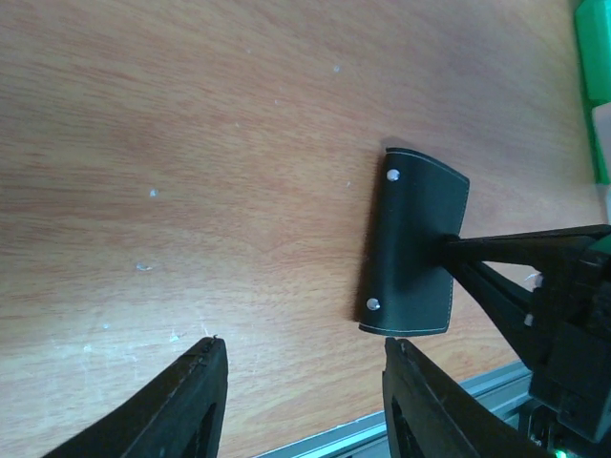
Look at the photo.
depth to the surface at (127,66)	135 mm.
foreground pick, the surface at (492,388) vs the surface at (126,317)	The surface at (126,317).
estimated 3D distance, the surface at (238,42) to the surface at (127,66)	49 mm.
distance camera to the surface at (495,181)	307 mm.
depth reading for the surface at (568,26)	369 mm.
